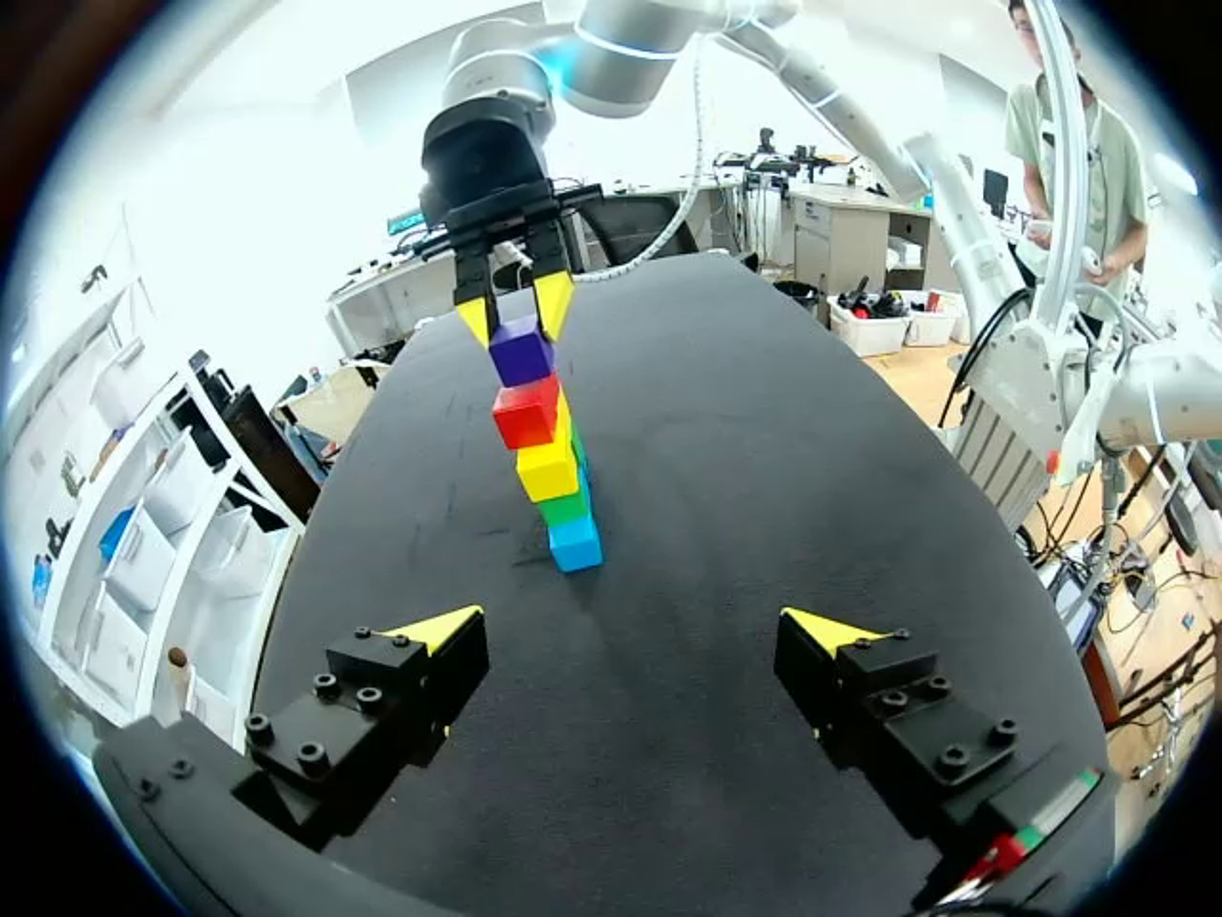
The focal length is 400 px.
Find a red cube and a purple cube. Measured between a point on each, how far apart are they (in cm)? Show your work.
Red cube: pixel (524, 411), depth ≈ 22.4 cm
Purple cube: pixel (520, 348), depth ≈ 22.0 cm
Gap in the image plane ≈ 3.7 cm
Depth gap = 22.4 - 22.0 = 0.4 cm
Total distance = √(gap in the image plane² + depth gap²) = √(3.7² + 0.4²) = 3.7 cm
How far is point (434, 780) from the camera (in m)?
0.175
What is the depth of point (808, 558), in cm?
25.3
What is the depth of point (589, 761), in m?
0.183
